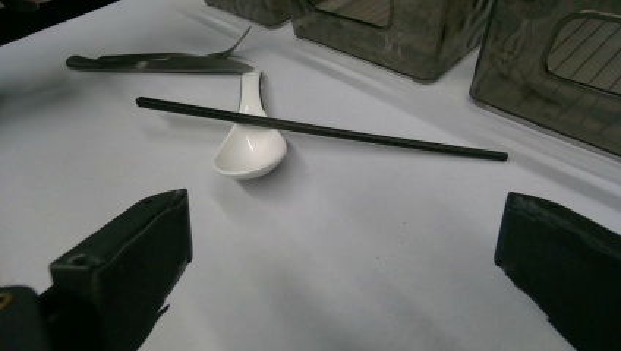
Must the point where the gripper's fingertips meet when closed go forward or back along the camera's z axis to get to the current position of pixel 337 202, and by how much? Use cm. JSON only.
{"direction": "forward", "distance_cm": 5.6}

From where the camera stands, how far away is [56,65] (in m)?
0.356

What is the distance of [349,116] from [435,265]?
0.112 metres

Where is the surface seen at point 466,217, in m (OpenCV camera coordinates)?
(0.074, 0.020, 0.150)

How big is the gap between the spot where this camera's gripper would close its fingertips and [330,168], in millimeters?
73

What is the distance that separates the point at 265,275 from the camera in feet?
0.486

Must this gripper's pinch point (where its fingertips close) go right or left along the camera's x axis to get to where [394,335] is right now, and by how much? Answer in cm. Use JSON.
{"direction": "right", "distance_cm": 2.4}

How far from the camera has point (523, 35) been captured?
0.507 ft

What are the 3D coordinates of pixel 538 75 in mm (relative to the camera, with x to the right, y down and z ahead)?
(116, -51, 160)

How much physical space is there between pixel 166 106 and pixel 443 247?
0.211m

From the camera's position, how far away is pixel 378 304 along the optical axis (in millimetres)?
131

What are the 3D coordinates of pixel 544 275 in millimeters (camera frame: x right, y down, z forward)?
(52, 22, 70)

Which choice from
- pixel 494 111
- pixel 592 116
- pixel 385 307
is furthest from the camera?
pixel 494 111

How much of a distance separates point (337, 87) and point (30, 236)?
221mm

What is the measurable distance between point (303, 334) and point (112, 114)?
0.244 m

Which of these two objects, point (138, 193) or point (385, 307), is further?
point (138, 193)

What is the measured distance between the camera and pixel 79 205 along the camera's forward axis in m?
0.201

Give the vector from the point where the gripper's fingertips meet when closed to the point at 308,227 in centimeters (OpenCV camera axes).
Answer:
(-1.0, 2.0, 4.9)

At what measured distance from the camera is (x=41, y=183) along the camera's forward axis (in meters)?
0.223

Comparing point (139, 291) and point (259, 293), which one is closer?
point (139, 291)

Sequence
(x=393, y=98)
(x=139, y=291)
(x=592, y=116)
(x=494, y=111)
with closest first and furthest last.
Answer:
(x=139, y=291) < (x=592, y=116) < (x=494, y=111) < (x=393, y=98)

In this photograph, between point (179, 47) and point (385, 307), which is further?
point (179, 47)

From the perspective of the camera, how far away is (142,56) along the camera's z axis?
12.51 inches

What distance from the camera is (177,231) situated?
7.7 centimetres

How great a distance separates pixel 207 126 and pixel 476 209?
0.598 feet

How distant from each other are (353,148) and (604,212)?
0.396 feet

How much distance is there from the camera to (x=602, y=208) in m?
0.141
